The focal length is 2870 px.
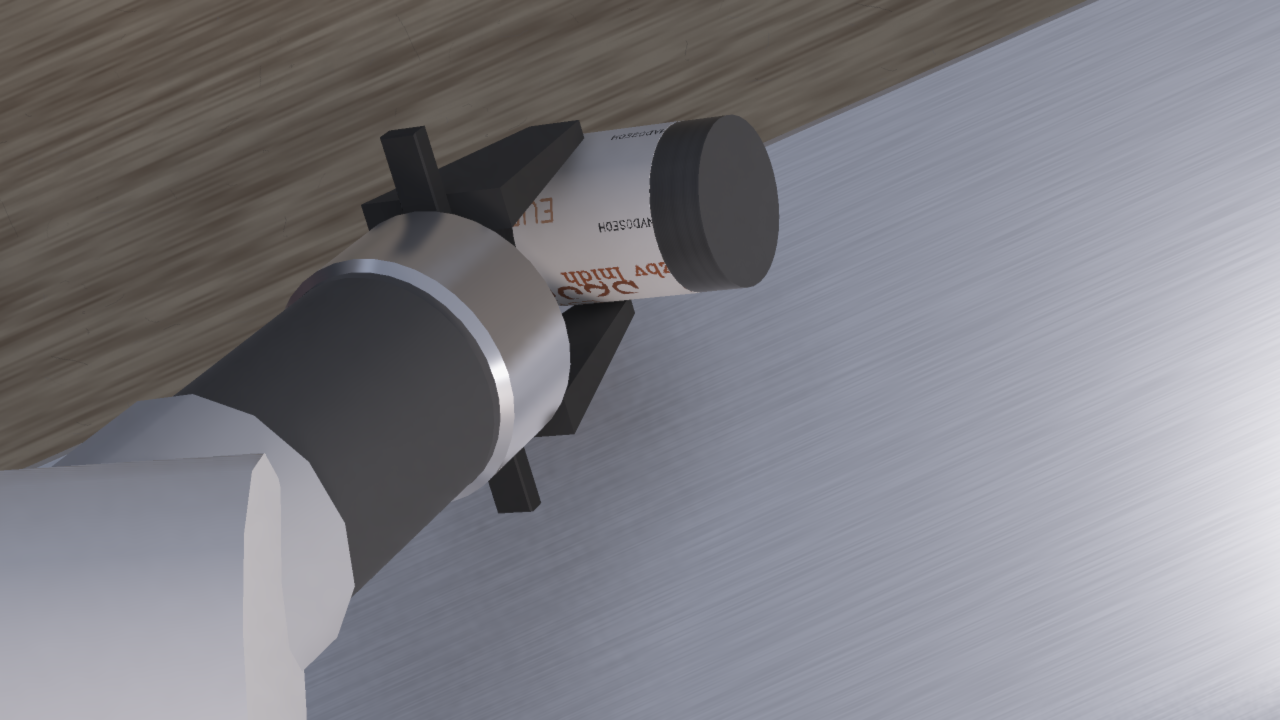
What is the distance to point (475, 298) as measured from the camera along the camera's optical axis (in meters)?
0.703

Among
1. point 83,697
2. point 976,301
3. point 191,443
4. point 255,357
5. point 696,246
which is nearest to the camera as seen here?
point 83,697

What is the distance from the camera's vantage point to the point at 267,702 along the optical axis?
579mm

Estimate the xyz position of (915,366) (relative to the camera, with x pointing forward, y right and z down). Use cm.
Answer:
(103.0, 9.9, 0.2)

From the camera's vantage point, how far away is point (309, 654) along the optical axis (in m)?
0.636

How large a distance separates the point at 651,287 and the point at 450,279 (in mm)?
97

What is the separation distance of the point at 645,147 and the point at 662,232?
2.5 cm

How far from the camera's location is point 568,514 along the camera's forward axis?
3.368 ft

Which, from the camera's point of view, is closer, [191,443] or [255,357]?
[191,443]

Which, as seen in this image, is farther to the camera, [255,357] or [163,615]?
[255,357]

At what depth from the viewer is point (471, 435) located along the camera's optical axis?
693 mm

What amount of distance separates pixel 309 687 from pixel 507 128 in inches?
31.79

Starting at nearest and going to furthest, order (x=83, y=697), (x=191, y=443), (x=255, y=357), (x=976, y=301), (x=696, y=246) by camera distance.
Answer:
(x=83, y=697) → (x=191, y=443) → (x=255, y=357) → (x=696, y=246) → (x=976, y=301)

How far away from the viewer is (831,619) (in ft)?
3.356

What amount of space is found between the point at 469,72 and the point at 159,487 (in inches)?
48.39

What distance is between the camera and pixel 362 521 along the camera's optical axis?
649 millimetres

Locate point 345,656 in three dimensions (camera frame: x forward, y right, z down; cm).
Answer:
(102.3, -10.5, 10.6)

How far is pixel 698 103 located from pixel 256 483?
4.004 ft

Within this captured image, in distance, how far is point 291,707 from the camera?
616mm

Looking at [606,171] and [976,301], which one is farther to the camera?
[976,301]

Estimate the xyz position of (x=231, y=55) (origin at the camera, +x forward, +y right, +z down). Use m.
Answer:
(1.791, -0.255, -0.190)

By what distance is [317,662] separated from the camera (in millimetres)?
1023

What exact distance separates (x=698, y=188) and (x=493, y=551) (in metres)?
0.294
